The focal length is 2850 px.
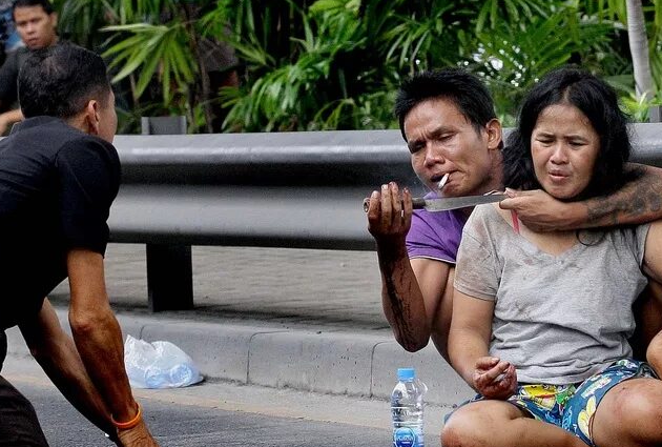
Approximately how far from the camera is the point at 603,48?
16.0m

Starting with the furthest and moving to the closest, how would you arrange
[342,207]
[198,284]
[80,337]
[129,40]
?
[129,40] > [198,284] > [342,207] > [80,337]

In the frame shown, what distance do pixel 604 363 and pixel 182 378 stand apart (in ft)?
11.1

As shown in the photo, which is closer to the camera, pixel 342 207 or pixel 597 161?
pixel 597 161

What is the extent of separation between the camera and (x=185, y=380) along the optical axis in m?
10.5

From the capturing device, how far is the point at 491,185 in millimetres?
7850

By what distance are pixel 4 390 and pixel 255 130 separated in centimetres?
964

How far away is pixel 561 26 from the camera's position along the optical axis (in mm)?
14627

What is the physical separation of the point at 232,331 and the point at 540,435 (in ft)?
11.9

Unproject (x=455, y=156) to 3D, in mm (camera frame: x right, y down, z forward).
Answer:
(335, -181, 7681)

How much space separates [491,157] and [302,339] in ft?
8.24

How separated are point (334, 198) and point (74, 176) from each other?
3.34 metres

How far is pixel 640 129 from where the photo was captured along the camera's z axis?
8.78 metres

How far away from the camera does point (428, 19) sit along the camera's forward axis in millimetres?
14977

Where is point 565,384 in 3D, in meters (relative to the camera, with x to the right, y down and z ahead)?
(0.61, 0.42, 7.40)

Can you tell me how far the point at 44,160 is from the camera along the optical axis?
6884 mm

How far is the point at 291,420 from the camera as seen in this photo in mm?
9265

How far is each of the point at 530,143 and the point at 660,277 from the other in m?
0.51

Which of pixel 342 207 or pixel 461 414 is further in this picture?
pixel 342 207

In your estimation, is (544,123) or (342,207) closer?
(544,123)

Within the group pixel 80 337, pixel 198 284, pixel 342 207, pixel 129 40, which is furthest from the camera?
pixel 129 40

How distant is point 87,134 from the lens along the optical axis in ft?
23.3

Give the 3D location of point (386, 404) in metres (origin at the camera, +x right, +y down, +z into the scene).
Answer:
(0.19, 0.61, 9.61)
